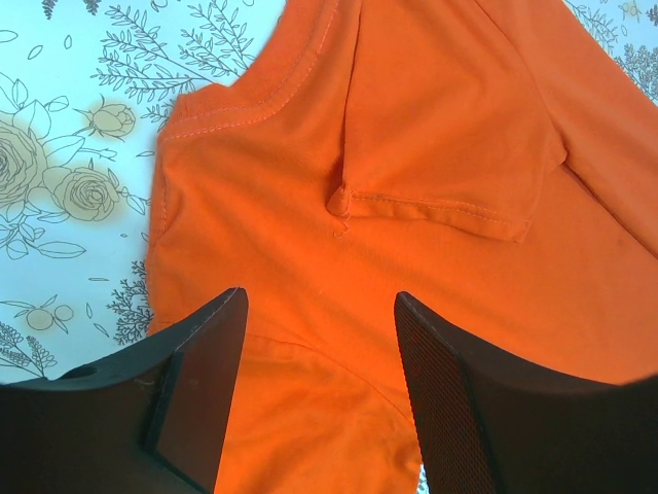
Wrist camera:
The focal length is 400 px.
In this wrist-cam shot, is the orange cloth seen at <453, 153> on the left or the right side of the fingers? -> right
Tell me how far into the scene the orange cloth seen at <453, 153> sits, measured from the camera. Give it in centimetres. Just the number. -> 25.6
